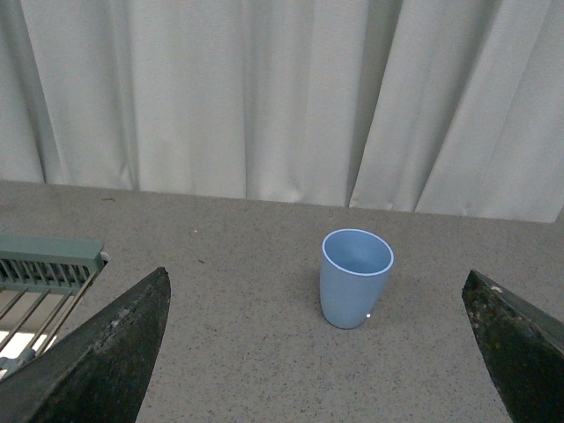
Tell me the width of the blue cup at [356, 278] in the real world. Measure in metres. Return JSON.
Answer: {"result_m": 0.071}
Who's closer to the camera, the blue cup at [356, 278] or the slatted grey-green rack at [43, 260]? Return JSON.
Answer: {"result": "blue cup"}
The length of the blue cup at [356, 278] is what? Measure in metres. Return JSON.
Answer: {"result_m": 0.117}
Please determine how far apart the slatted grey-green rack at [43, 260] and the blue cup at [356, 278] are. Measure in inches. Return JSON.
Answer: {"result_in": 16.6}
